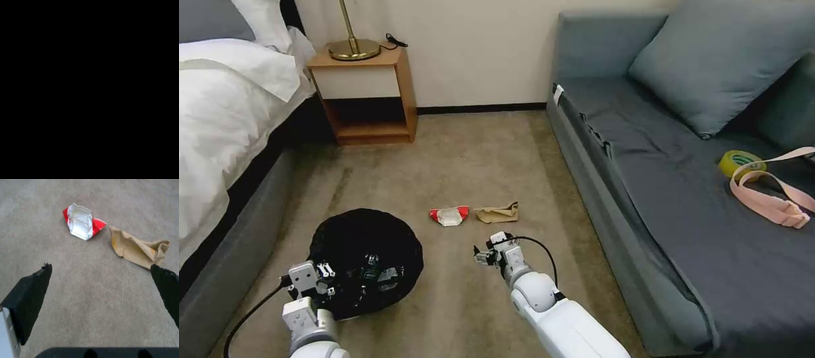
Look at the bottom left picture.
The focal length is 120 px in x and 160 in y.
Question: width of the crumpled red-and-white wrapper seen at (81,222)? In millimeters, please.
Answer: 128 millimeters

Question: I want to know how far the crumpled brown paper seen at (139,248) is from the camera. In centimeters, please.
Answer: 37.2 centimeters

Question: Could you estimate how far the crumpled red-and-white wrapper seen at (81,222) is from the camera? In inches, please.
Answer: 15.9 inches

